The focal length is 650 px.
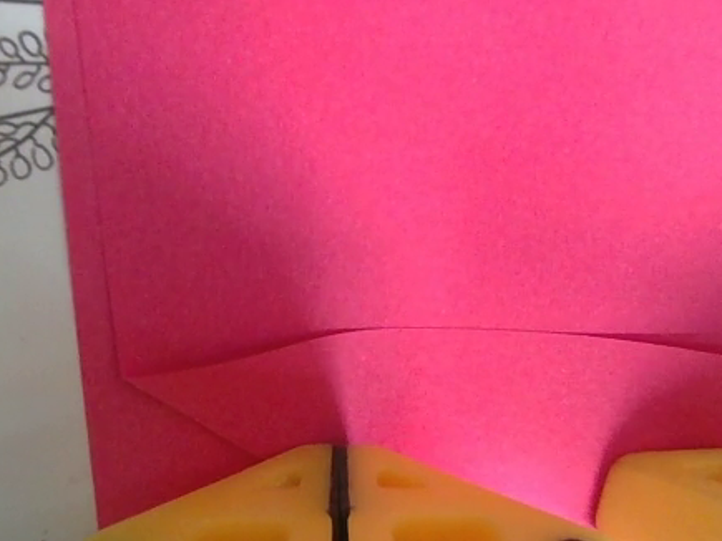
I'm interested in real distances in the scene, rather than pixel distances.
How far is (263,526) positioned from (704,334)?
8.3cm

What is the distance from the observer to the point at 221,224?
7.4cm

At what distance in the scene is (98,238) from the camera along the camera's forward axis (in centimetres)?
6.7

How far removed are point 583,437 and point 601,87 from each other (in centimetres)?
5.6

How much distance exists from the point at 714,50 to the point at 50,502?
0.112 meters

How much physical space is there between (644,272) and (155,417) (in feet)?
0.258

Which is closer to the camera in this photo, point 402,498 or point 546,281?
point 402,498

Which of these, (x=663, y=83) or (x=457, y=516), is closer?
(x=457, y=516)

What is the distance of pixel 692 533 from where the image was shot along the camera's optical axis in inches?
3.58

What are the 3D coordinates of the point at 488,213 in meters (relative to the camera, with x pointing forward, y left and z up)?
(0.092, -0.018, 0.008)

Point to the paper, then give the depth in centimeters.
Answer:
(422,88), 8.2 centimeters

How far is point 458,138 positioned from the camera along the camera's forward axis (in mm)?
86

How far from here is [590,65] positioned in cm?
9.2

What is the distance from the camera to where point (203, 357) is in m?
0.078

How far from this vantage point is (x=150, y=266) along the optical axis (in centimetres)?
7.1

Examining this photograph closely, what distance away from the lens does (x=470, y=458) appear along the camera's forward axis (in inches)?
4.08

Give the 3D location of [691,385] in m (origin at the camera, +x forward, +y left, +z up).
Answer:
(0.110, -0.054, -0.019)
